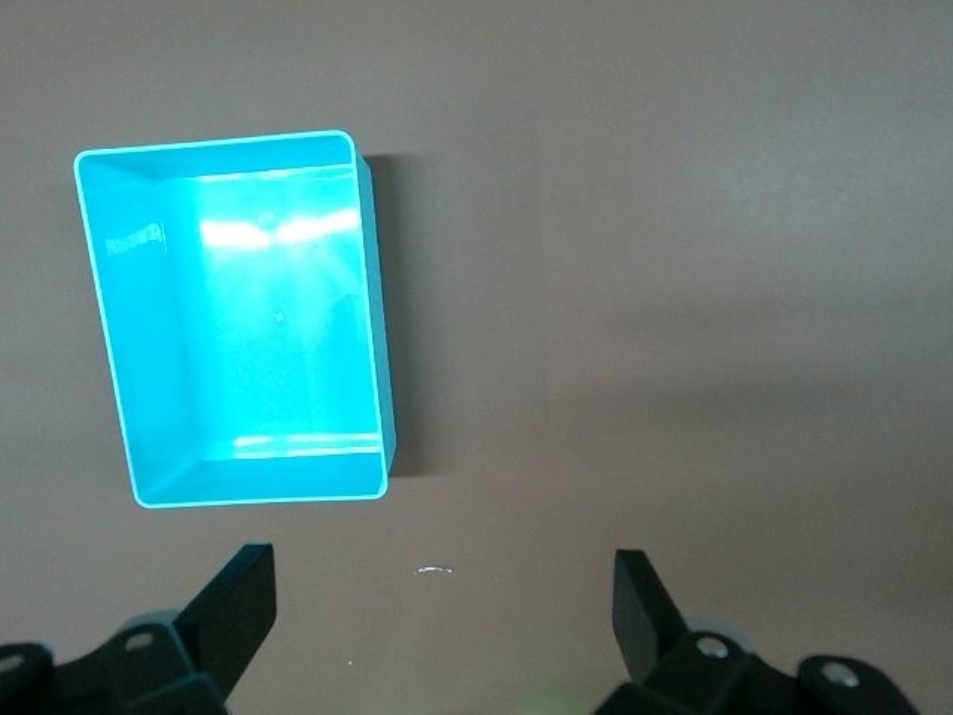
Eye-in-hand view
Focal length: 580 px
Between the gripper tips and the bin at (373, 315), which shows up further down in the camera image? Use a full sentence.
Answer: The gripper tips are further down in the camera image.
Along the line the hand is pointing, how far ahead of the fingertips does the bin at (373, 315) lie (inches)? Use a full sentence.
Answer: Ignoring sideways offset, the bin at (373, 315) is ahead of the fingertips along the tool axis by 15 inches.
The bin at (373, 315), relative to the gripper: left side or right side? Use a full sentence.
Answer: To reach the bin at (373, 315), the hand has to go left.
